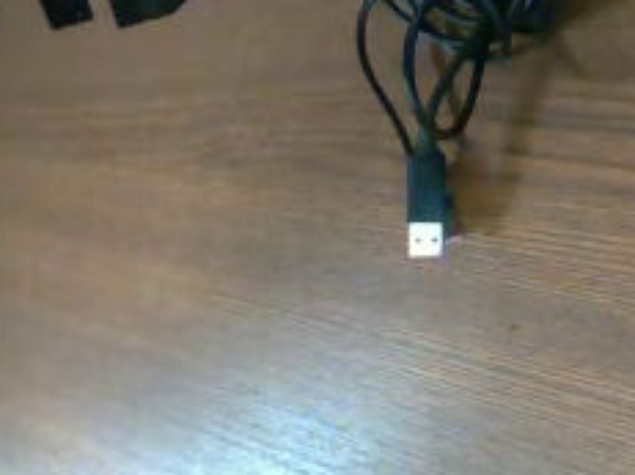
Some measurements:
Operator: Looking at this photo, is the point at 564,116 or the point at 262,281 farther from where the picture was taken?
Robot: the point at 262,281
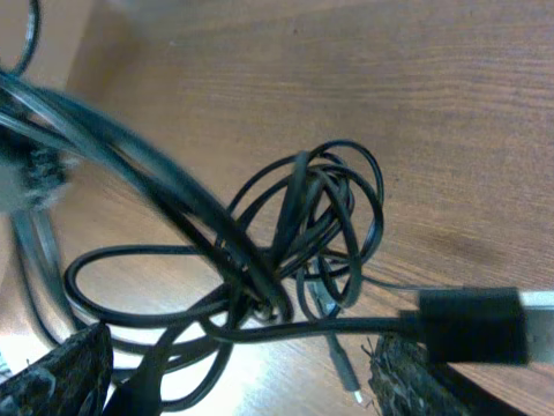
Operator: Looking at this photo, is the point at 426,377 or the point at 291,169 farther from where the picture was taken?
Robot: the point at 291,169
